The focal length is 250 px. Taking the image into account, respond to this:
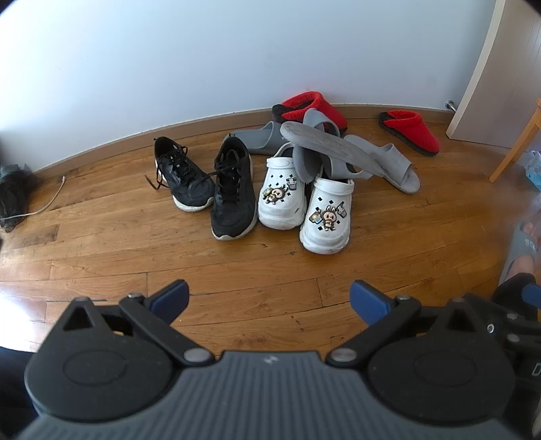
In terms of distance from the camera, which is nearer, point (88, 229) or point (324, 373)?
point (324, 373)

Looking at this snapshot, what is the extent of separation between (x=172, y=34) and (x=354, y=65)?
1.501 ft

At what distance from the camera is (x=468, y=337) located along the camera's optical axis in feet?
0.182

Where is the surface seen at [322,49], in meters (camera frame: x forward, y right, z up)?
(0.497, 0.122, 0.426)

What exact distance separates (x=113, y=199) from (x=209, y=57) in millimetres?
443

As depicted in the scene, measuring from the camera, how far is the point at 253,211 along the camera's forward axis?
19.64 inches

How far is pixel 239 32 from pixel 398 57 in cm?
42.7

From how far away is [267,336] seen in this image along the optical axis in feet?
1.367

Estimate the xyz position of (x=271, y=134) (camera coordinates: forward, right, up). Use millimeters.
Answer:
(605, -3, 223)

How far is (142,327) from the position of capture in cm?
7.0

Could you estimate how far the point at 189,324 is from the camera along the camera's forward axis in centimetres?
42.8

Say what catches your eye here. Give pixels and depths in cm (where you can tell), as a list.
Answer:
- upturned grey slide (328, 144)
- wood baseboard (118, 144): 62.8 cm
- white clogs (304, 203): 47.9 cm
- floor (101, 244): 51.5 cm

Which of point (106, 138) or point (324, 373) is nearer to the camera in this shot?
point (324, 373)

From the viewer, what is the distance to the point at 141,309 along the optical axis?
8.0cm

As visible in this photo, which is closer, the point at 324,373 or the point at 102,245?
the point at 324,373

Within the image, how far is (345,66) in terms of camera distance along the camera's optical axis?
0.540 metres

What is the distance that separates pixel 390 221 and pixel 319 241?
200 mm

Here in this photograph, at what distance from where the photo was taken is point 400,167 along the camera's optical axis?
552 mm
